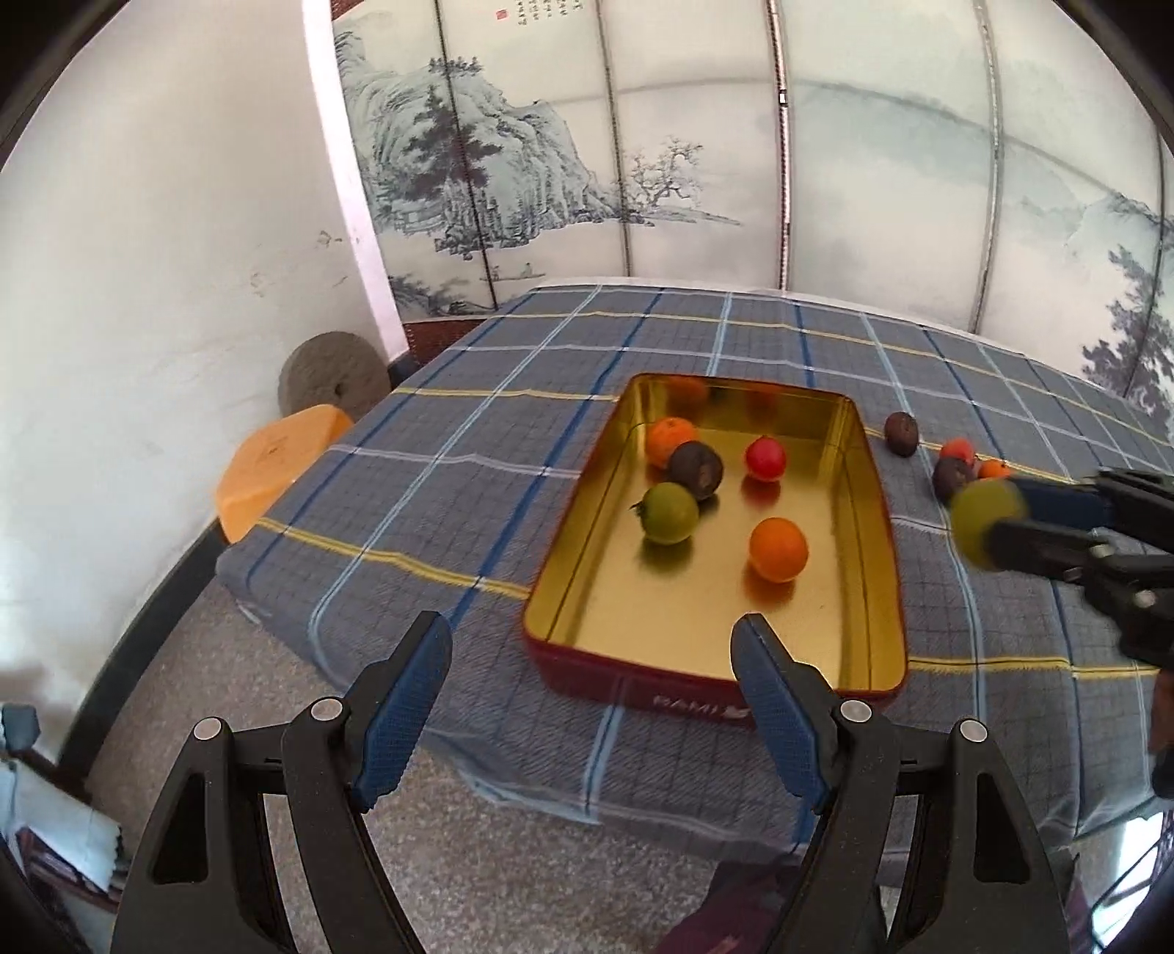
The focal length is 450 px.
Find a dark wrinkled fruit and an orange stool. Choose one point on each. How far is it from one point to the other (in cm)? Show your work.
Dark wrinkled fruit: pixel (695, 465), depth ≈ 28.2 cm
Orange stool: pixel (275, 455), depth ≈ 73.5 cm
Offset in the image plane ≈ 69.2 cm
Depth offset = 73.5 - 28.2 = 45.3 cm
Straight-line distance = √(offset in the image plane² + depth offset²) = √(69.2² + 45.3²) = 82.7 cm
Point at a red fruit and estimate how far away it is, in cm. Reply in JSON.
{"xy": [764, 455], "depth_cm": 29.4}
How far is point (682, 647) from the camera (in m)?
0.223
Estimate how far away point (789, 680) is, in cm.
8.0
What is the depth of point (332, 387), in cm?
140.4
